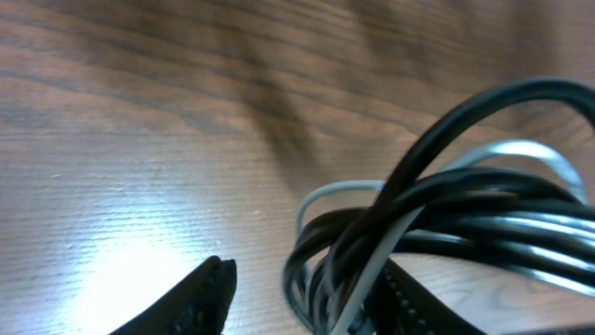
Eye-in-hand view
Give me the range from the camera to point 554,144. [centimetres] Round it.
37 centimeters
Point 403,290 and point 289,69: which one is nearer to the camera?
point 403,290
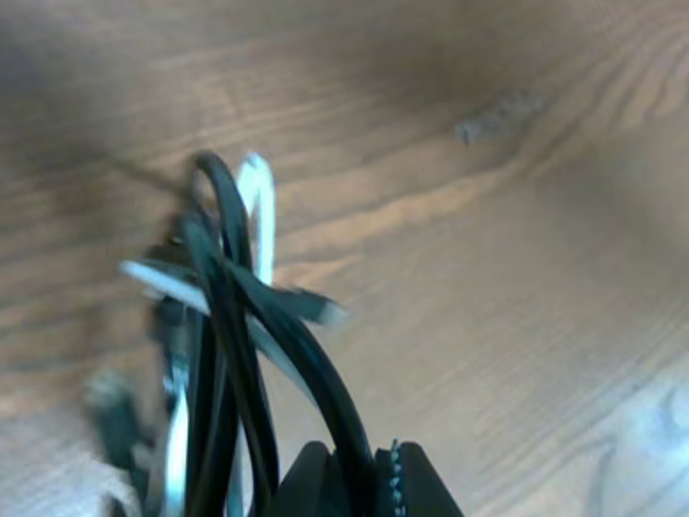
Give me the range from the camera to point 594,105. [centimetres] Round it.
42 centimeters
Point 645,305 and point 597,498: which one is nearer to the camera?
point 597,498
